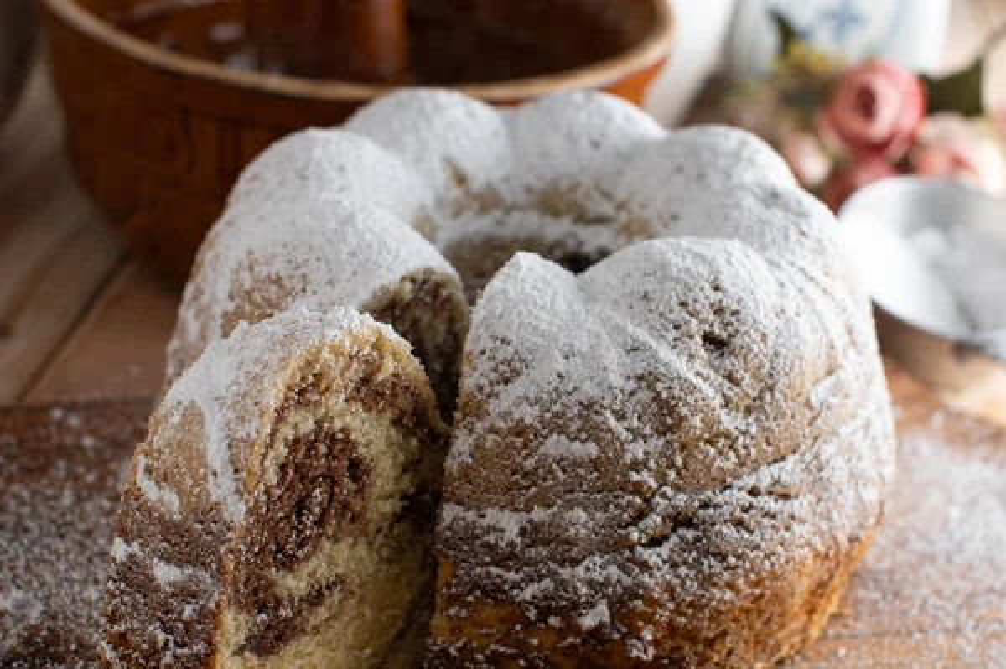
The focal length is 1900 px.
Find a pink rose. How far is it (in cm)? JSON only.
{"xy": [874, 111], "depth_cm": 83.9}
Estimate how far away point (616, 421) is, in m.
0.537
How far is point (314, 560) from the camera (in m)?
0.546
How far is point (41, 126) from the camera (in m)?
0.898
